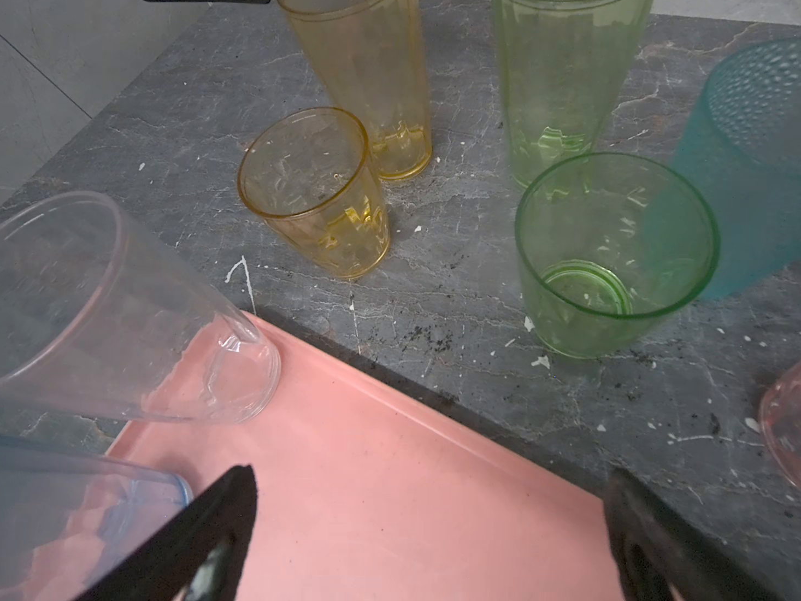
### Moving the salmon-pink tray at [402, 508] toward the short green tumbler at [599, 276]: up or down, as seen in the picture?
up

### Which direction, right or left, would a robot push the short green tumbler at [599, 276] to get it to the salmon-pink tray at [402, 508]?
left

